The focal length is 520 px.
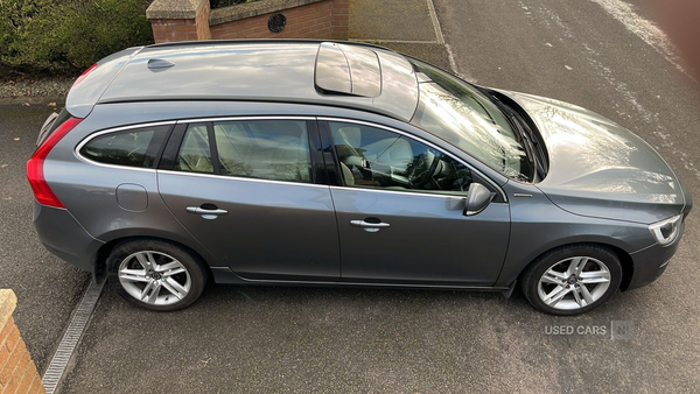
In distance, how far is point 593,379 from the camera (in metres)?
3.46

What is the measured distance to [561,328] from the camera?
383cm

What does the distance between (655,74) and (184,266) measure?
7.76 meters

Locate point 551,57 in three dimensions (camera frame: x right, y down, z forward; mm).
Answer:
(3293, -2281, 8531)

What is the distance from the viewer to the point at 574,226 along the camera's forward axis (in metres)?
3.46

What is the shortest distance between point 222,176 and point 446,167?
1.47 meters

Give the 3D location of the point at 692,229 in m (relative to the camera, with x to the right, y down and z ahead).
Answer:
(3.15, 0.29, 4.79)

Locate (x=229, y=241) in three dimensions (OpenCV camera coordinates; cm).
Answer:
(-82, 31, 356)

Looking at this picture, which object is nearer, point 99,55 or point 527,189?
point 527,189

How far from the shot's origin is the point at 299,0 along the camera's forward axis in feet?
24.7

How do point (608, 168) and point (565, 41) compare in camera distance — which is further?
point (565, 41)

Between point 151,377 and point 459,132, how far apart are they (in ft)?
8.63

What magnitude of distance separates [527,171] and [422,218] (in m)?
0.85

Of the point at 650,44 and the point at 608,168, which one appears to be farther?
the point at 650,44

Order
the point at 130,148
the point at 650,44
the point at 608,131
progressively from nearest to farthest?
1. the point at 130,148
2. the point at 608,131
3. the point at 650,44

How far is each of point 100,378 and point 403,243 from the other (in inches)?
85.3

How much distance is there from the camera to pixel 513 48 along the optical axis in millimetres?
8852

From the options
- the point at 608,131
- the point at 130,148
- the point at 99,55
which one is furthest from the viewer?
the point at 99,55

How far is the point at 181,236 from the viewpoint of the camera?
3.51 metres

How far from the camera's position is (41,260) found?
14.1 feet

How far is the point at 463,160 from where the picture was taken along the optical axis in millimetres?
3377

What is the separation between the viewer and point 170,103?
11.2 feet

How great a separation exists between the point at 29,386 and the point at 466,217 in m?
2.67
